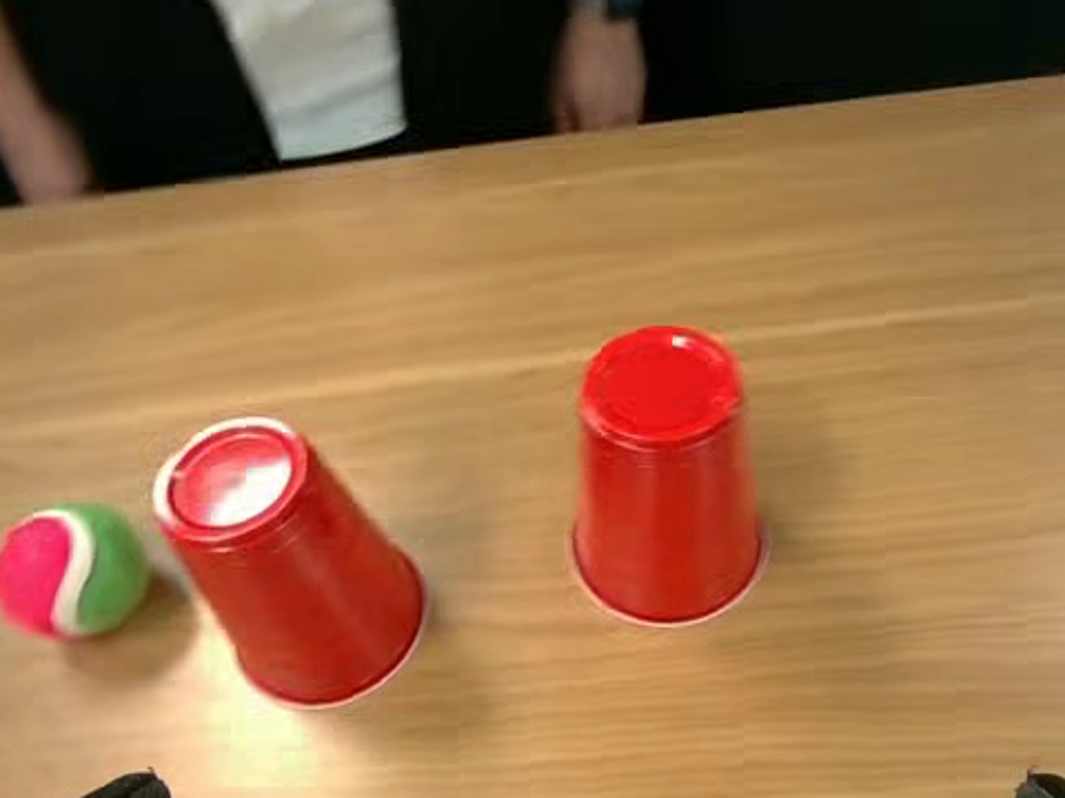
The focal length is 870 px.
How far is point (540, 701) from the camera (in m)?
0.388
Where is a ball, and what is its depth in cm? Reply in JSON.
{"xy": [72, 568], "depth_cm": 39.0}
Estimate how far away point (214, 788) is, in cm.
38.0
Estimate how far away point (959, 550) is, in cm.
41.0
